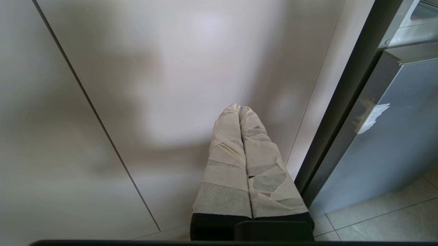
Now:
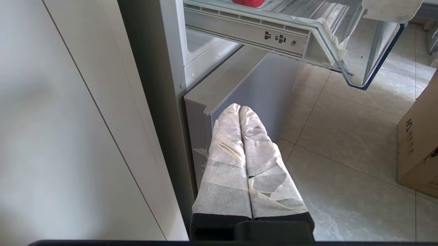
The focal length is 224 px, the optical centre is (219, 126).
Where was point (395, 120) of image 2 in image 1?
out of view
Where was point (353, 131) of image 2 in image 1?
out of view
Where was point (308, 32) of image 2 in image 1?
out of view
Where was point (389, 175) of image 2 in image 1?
out of view
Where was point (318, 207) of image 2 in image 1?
[382, 222]
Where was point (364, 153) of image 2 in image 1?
out of view
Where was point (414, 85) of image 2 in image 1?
out of view
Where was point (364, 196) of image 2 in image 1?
out of view
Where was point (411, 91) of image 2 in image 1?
out of view
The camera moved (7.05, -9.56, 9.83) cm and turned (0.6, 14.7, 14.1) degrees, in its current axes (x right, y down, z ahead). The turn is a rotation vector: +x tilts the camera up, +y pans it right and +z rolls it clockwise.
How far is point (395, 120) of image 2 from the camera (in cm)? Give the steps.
In image 1: out of view, so can't triangulate
Estimated depth ~ 134.9 cm
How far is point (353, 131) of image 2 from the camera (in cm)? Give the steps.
In image 1: out of view, so can't triangulate
Estimated depth ~ 129.3 cm
